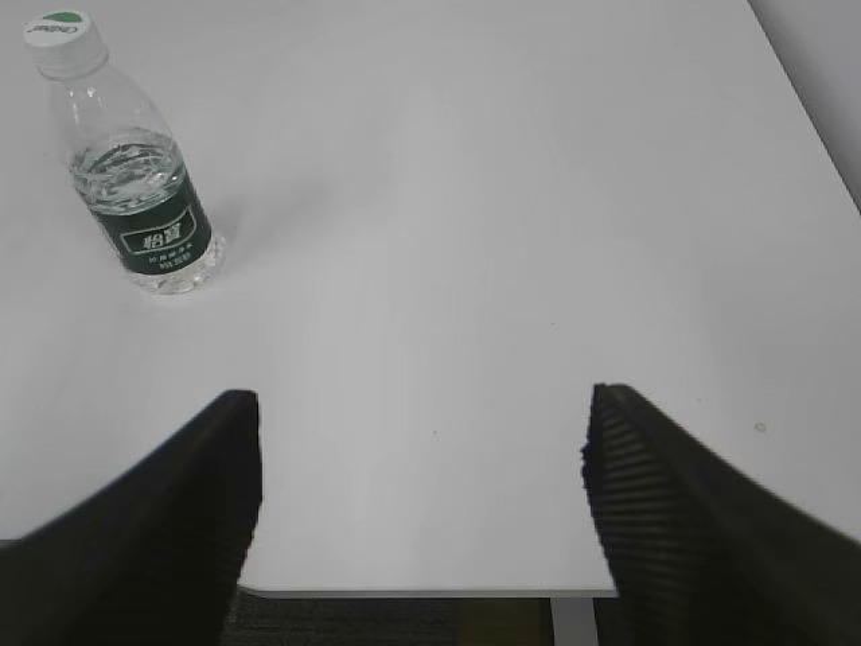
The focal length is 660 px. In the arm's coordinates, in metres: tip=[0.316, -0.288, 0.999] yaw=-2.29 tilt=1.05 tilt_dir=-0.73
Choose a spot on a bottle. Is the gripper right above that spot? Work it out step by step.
Bottle: at (124, 158)
Where the gripper would land: (417, 644)
Error right in the image ~ -0.155 m
Error up in the image ~ 0.221 m
Image right, in the arm's axes = (cos(yaw), sin(yaw)) = (cos(-2.29), sin(-2.29)) = (-0.659, -0.752)
Image up, in the arm's axes = (-sin(yaw), cos(yaw)) = (0.752, -0.659)
Move = error right * image right + error up * image up = -0.155 * (-0.659, -0.752) + 0.221 * (0.752, -0.659) = (0.268, -0.029) m
Goal = tip + move = (0.316, -0.288) + (0.268, -0.029) = (0.584, -0.317) m
Distance to move = sqrt(0.268**2 + (-0.029)**2) = 0.270 m
Lined up (within 0.02 m)? 0.270 >= 0.02, so no
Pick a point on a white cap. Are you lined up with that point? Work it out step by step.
White cap: at (67, 47)
Where the gripper would land: (417, 644)
Error right in the image ~ -0.161 m
Error up in the image ~ 0.226 m
Image right, in the arm's axes = (cos(yaw), sin(yaw)) = (cos(-2.29), sin(-2.29)) = (-0.659, -0.752)
Image up, in the arm's axes = (-sin(yaw), cos(yaw)) = (0.752, -0.659)
Move = error right * image right + error up * image up = -0.161 * (-0.659, -0.752) + 0.226 * (0.752, -0.659) = (0.276, -0.028) m
Goal = tip + move = (0.316, -0.288) + (0.276, -0.028) = (0.592, -0.316) m
Distance to move = sqrt(0.276**2 + (-0.028)**2) = 0.277 m
Lined up (within 0.02 m)? 0.277 >= 0.02, so no
